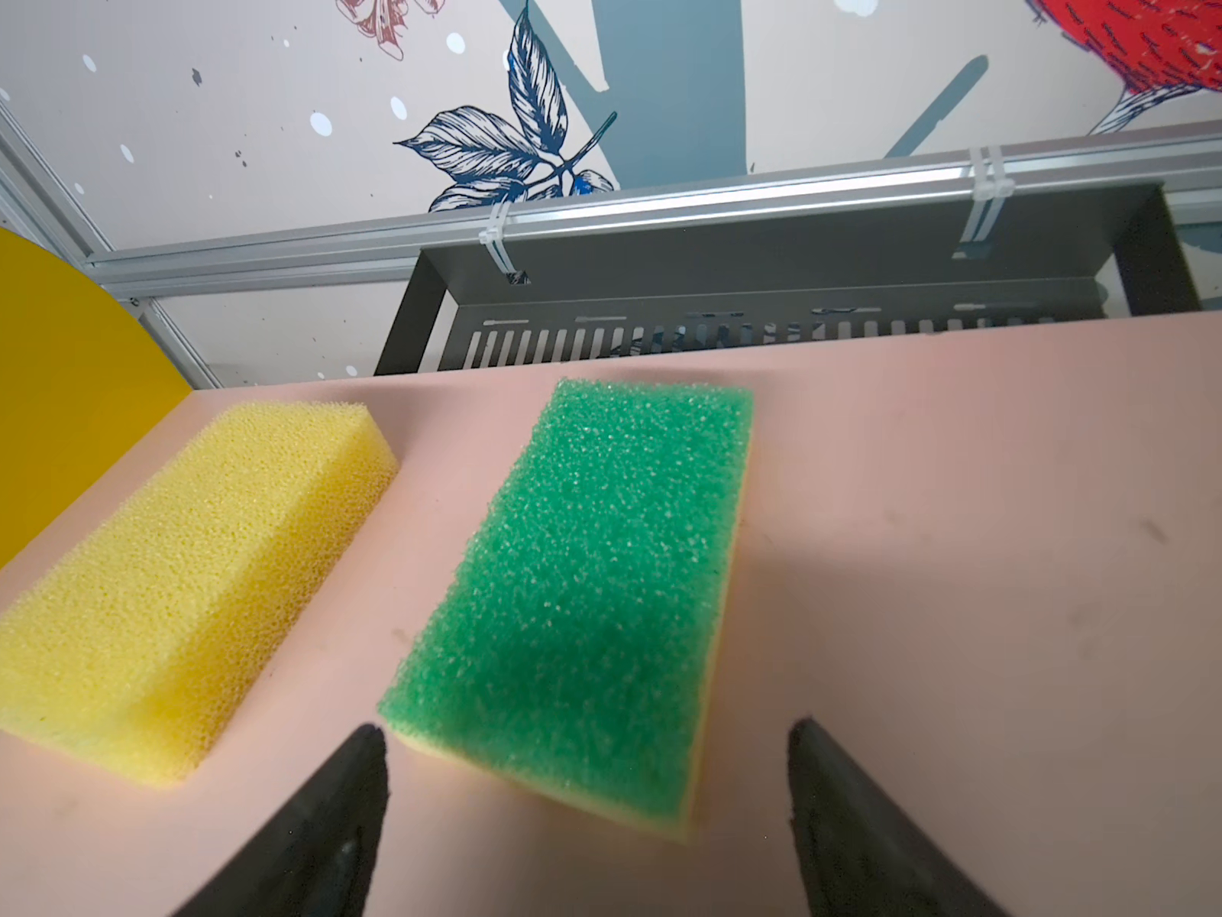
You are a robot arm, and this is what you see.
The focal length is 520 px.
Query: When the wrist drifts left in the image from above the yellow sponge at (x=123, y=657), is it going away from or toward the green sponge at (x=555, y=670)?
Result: Away from
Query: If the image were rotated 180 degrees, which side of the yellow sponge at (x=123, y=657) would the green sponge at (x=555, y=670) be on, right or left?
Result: Left
